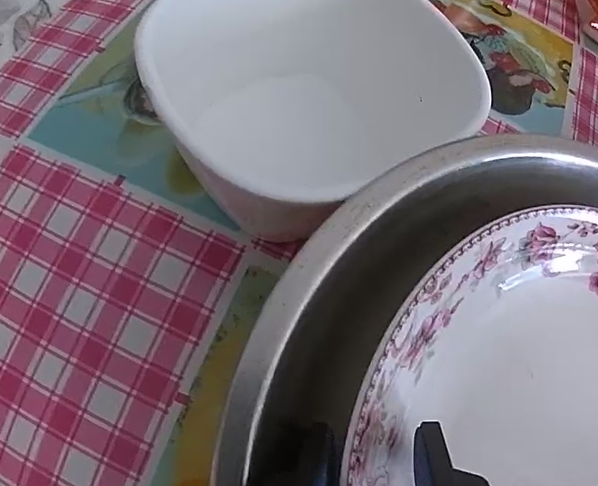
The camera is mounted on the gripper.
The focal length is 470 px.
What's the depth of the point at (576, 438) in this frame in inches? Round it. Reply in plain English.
It's about 5 inches away.
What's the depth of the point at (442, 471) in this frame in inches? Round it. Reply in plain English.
It's about 3 inches away.
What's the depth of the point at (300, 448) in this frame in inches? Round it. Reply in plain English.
It's about 4 inches away.
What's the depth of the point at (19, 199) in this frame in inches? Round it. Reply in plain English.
It's about 7 inches away.
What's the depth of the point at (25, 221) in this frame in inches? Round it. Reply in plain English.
It's about 7 inches away.
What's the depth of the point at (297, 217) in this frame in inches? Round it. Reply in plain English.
It's about 5 inches away.
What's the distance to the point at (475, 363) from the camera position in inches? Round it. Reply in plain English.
The depth is 5 inches.
